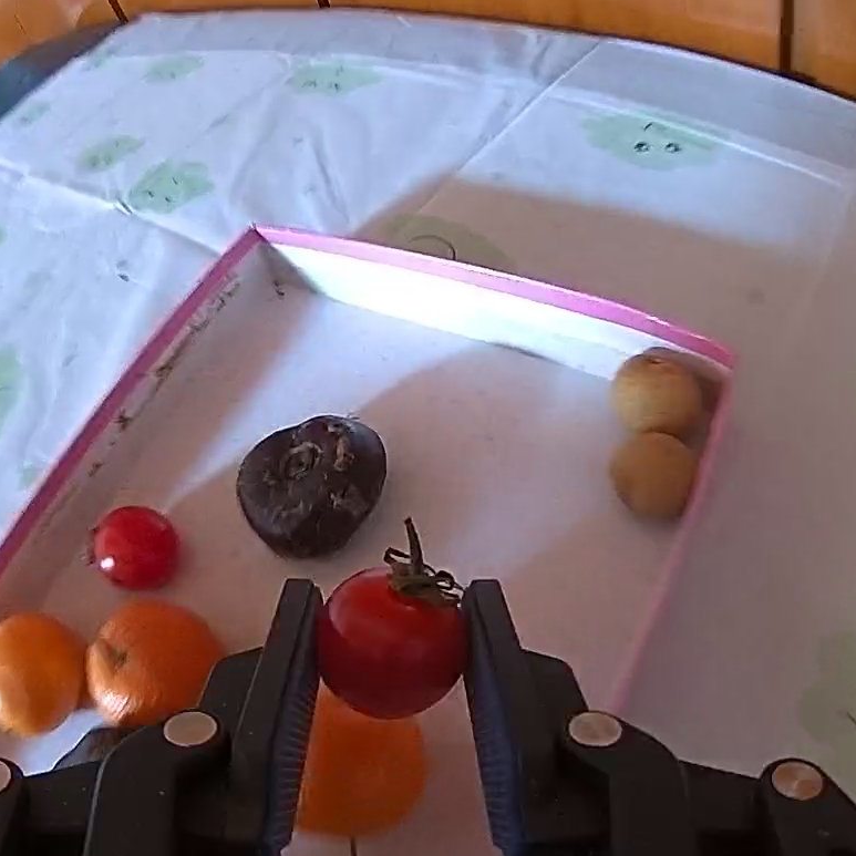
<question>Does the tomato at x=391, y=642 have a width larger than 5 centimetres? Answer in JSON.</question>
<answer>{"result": false}</answer>
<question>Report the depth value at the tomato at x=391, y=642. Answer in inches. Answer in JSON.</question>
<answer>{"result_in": 4.1}</answer>
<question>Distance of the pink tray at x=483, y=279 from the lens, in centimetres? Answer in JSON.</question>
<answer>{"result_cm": 21.6}</answer>
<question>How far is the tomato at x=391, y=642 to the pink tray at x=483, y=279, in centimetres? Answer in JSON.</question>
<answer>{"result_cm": 14.0}</answer>
